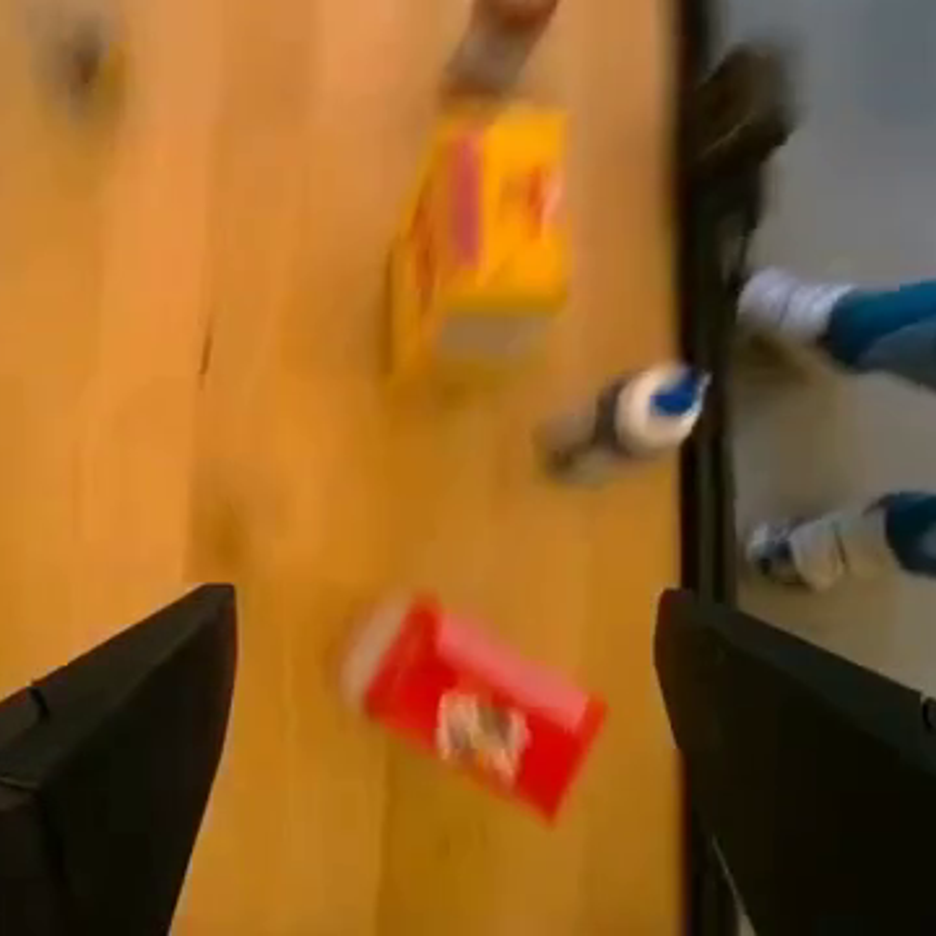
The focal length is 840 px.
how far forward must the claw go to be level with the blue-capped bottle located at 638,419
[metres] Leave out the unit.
0.208
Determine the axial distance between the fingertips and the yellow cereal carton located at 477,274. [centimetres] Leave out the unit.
18.9
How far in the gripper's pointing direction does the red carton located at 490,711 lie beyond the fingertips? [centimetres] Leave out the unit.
12.5
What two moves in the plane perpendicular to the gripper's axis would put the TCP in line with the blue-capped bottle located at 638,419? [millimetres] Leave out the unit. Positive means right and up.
(91, -33)
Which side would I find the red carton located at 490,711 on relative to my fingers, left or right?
right
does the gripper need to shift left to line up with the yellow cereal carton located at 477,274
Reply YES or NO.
NO
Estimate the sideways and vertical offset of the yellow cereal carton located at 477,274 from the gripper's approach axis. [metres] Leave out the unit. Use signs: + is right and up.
(0.026, 0.023)
